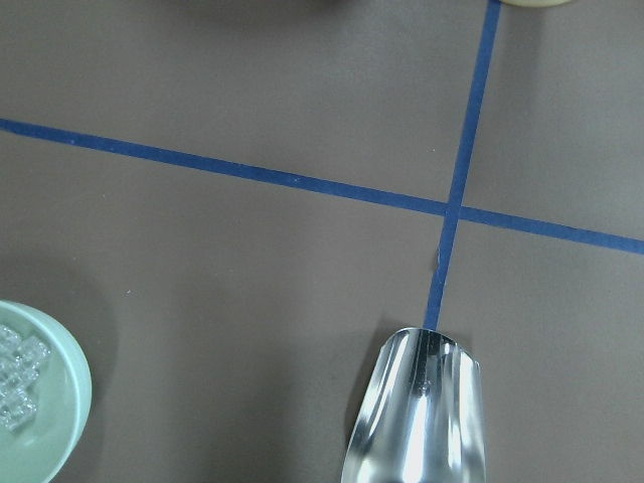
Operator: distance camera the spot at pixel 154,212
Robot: About 34.6 cm
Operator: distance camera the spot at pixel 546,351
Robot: About 34.0 cm
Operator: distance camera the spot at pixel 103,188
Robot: About 34.6 cm
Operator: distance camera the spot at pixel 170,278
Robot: About 34.6 cm
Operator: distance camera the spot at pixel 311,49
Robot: About 34.3 cm
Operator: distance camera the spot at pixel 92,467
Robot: About 34.8 cm
